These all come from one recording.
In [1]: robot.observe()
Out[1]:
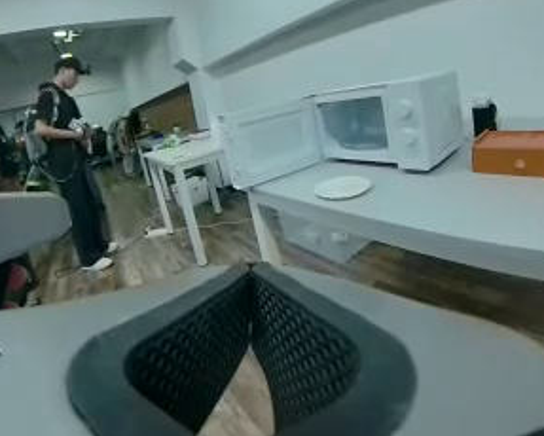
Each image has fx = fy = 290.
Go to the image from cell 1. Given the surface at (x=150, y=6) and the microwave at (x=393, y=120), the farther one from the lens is the surface at (x=150, y=6).
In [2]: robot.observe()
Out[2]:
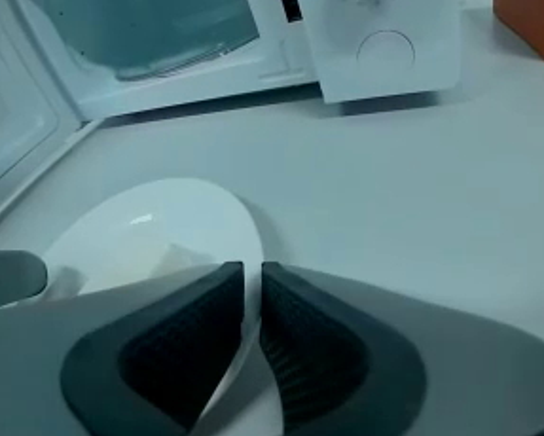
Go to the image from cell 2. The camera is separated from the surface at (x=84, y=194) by 25 cm.
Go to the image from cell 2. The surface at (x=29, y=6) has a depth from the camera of 21 cm.
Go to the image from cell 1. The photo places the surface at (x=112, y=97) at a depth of 484 cm.
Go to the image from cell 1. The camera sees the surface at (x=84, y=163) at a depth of 214 cm.
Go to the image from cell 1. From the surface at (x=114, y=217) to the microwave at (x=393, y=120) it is 342 cm.
